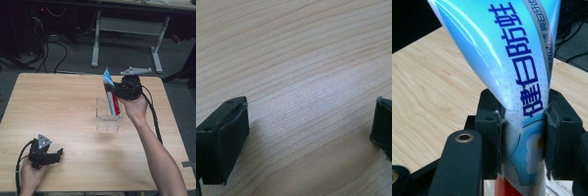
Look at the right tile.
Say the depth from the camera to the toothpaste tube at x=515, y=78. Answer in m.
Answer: Roughly 0.081 m.
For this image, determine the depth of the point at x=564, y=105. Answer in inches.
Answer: 3.4 in or so.
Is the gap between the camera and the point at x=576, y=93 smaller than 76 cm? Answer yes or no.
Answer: Yes
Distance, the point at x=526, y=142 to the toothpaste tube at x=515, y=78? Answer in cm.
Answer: About 2.6 cm.
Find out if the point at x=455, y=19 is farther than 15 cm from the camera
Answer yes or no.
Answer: No
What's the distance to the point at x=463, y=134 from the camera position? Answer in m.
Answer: It's 0.076 m away.
